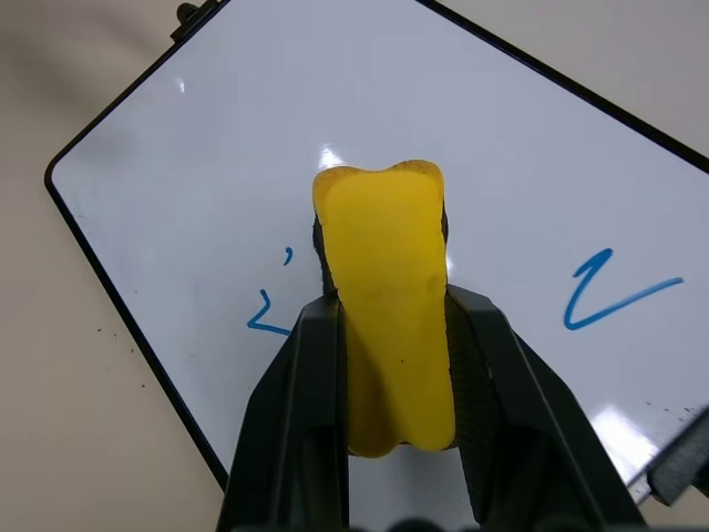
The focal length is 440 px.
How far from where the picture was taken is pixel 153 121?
23.0 centimetres

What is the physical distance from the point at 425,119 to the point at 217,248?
108 mm

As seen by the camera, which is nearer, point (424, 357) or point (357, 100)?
point (424, 357)

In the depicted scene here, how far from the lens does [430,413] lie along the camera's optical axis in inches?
3.50

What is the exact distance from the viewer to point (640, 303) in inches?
5.81

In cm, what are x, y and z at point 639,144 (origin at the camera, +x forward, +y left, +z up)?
(16.2, -10.9, 4.5)

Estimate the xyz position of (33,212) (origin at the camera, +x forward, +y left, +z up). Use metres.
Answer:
(0.229, 0.167, 0.028)

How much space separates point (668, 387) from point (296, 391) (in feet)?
0.44

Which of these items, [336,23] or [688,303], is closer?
[688,303]

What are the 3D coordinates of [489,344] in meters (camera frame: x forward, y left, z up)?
(0.072, -0.023, -0.013)

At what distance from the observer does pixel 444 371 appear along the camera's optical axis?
0.09m

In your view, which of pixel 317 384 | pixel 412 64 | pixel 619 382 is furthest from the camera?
pixel 412 64

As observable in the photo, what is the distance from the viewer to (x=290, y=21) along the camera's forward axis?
0.732 ft

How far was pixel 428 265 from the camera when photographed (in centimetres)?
9.7

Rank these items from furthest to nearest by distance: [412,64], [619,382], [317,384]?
1. [412,64]
2. [619,382]
3. [317,384]

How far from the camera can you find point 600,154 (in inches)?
6.46

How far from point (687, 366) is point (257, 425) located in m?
0.14

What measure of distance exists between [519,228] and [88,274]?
20.0 centimetres

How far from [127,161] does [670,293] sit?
0.809 feet

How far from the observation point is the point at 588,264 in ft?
0.51

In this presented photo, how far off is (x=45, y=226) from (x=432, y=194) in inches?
8.51

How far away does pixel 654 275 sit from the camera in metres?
0.15

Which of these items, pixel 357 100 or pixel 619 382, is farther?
pixel 357 100
